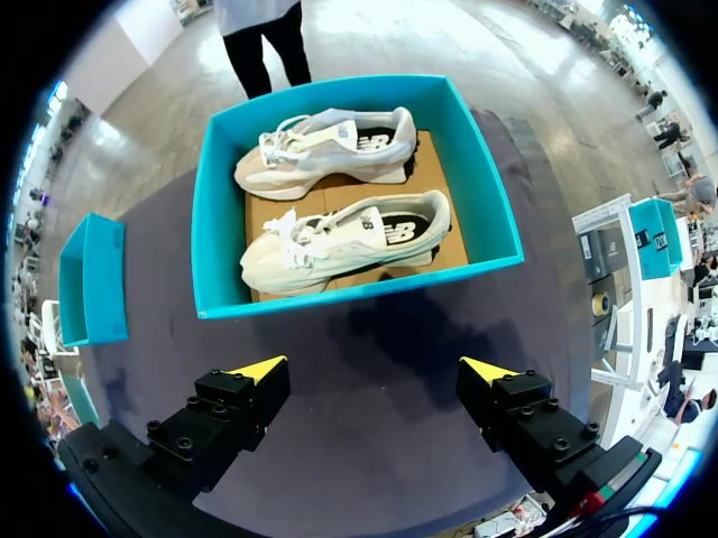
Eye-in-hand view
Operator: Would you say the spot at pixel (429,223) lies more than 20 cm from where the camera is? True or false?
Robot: true
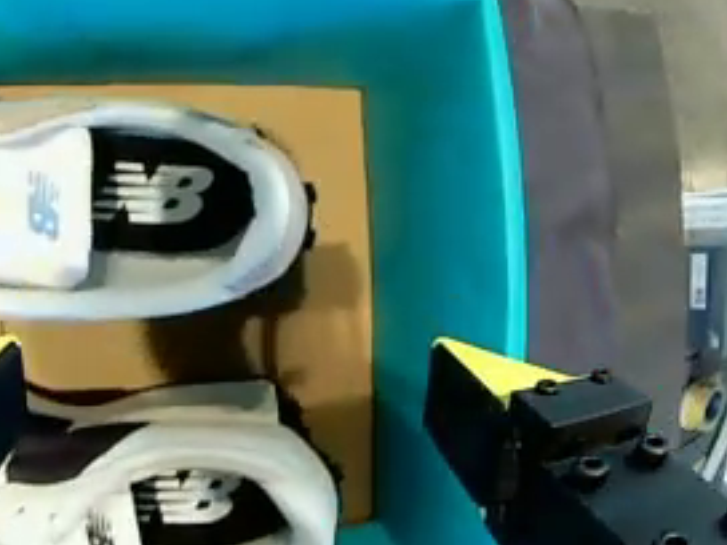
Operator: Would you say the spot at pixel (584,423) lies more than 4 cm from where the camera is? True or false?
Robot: true
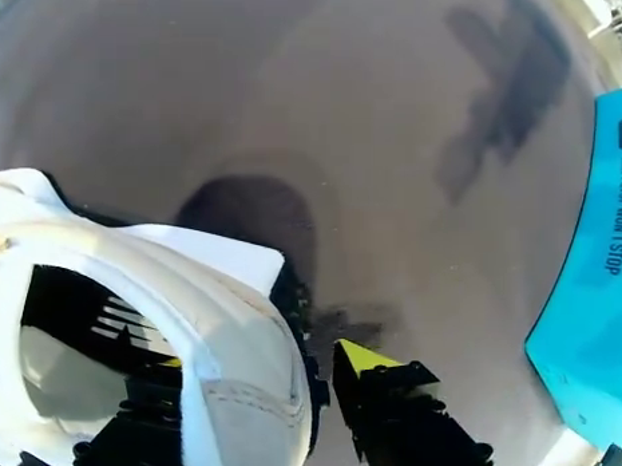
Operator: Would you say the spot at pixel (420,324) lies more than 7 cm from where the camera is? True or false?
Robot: true
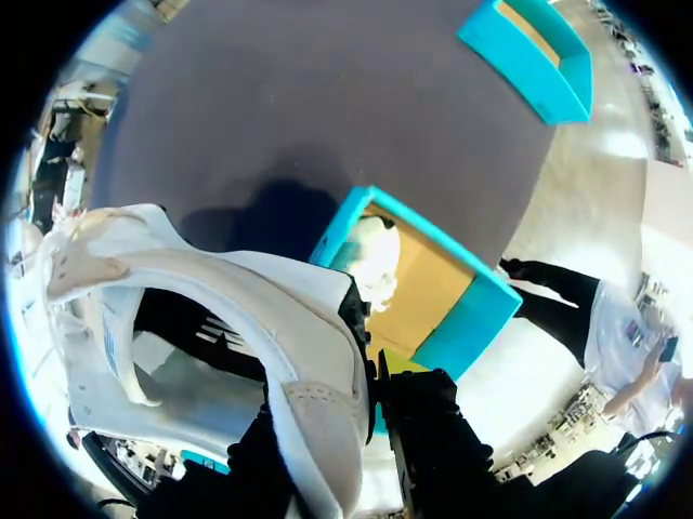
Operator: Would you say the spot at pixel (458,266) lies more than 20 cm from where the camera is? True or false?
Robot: true
